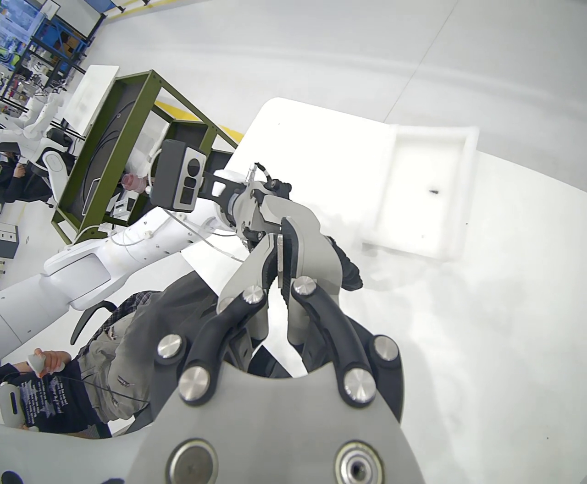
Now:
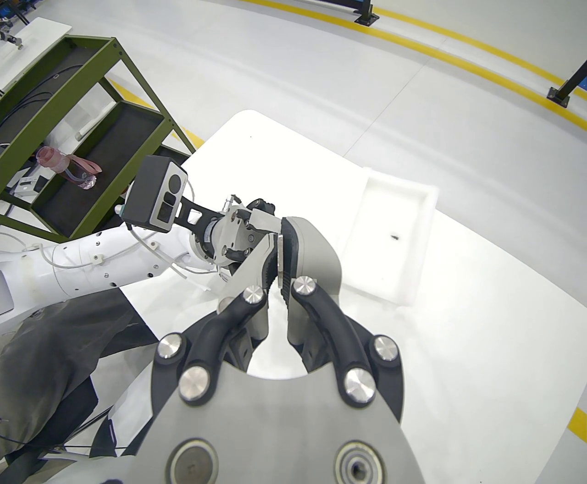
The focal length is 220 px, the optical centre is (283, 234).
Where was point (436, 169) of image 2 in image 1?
[501, 104]
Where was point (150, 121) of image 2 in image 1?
[198, 132]
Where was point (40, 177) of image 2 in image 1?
[129, 199]
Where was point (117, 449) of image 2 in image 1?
hidden
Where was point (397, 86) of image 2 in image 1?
[437, 18]
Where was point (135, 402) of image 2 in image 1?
hidden
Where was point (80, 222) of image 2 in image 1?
hidden
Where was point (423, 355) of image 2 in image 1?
[475, 309]
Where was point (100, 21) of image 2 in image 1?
[140, 52]
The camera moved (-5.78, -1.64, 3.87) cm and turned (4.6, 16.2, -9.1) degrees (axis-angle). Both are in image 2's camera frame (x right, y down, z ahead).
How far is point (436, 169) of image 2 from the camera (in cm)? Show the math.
Match in image 1: (501, 104)
Lens distortion: too large to triangulate
Depth by eye: about 117.5 cm
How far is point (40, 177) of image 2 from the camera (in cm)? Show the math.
Match in image 1: (129, 199)
Lens distortion: too large to triangulate
Depth by eye: about 129.2 cm
